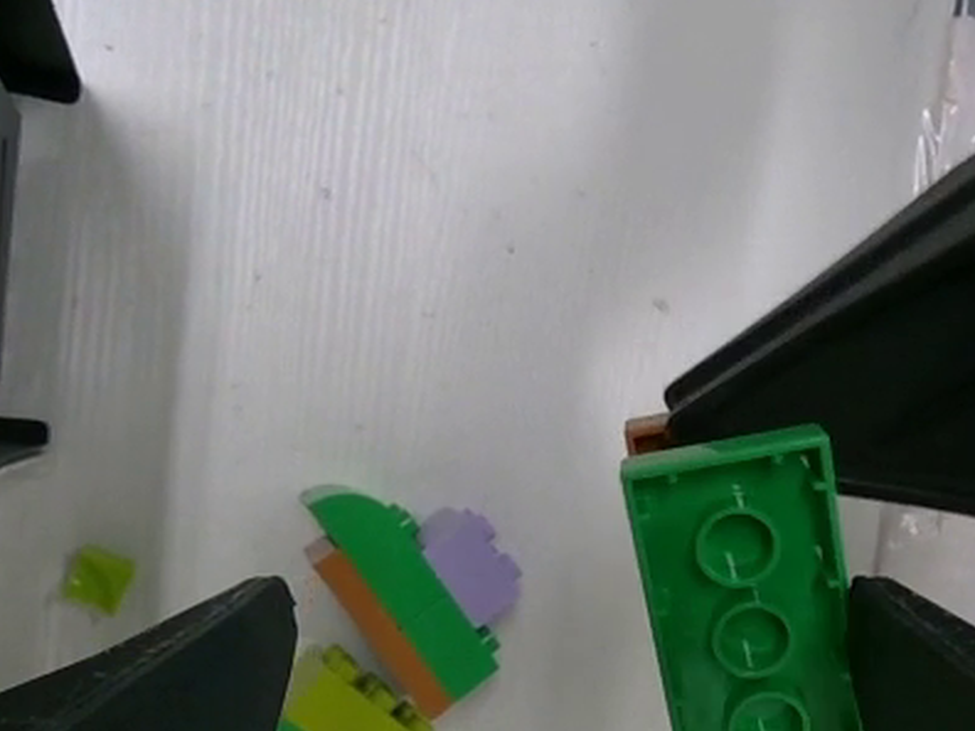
Prompt: The gripper needs to line up with the small purple brick at (481, 577); what side-to-side move does that take?
Response: Left 3.2 centimeters

Prompt: How much further along its pointing direction must the tool tip go to reach the level of the green plastic brick at (732, 518)?
Response: About 0.9 centimeters

Prompt: Depth of the small purple brick at (481, 577) from the viewer?
Response: About 31.0 centimeters

